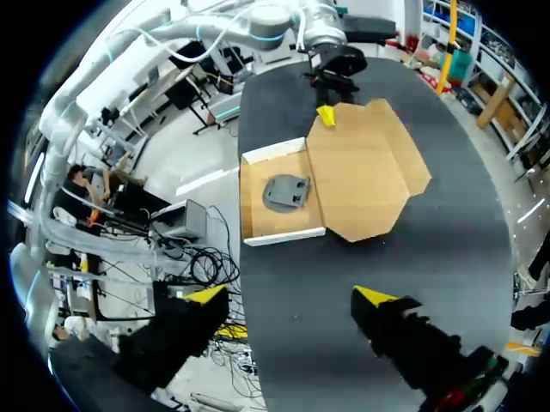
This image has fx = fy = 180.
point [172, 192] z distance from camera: 157 centimeters
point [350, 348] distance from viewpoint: 25 centimeters
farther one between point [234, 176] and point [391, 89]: point [234, 176]
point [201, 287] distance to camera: 101 centimeters
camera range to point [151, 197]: 123 centimeters
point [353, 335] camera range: 26 centimeters
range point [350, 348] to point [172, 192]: 192 centimeters
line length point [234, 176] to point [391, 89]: 125 centimeters
